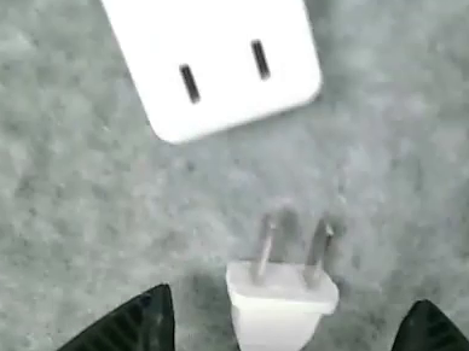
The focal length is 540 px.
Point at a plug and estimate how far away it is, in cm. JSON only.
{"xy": [282, 300], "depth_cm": 11.3}
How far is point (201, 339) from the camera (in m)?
0.14
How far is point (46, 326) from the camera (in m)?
0.14
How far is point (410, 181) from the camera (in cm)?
11.7
